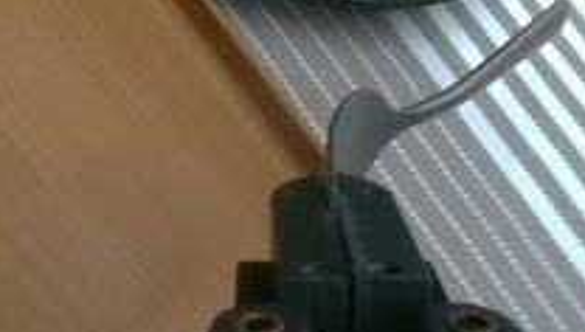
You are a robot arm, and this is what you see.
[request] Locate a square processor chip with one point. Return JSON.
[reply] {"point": null}
